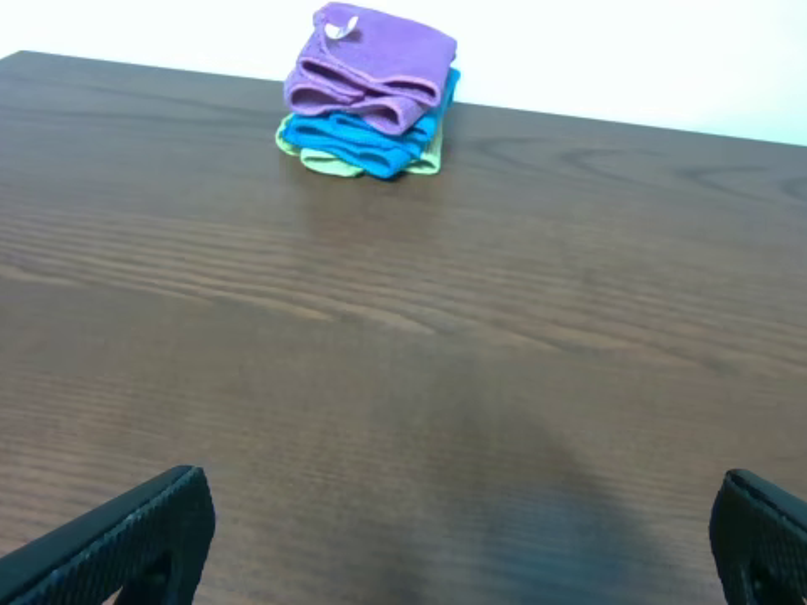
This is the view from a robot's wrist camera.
Along the approach direction, how far is the green cloth at pixel 316,160 past the fingertips?
=> 382 mm.
Find the left/right offset of the green cloth at pixel 316,160 relative to the tips of the gripper.
=> 116 mm left.
From the tips of the fingers, how far forward along the approach axis is the small white tag at pixel 337,32?
=> 384 mm.
How big is the sideways gap from the hand to the small white tag at pixel 337,32, and which way?
=> 91 mm left.
